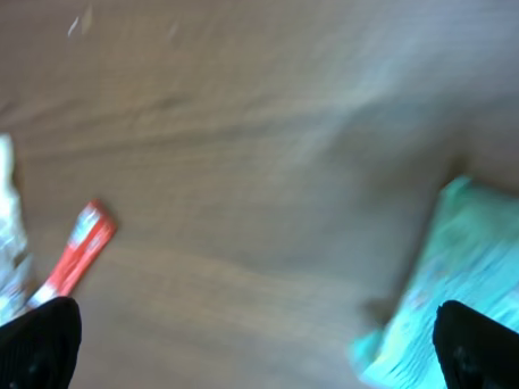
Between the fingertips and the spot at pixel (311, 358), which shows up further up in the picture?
the fingertips

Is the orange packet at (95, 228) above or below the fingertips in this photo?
above

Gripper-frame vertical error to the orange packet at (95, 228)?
down 95 millimetres

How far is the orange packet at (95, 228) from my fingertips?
262 millimetres

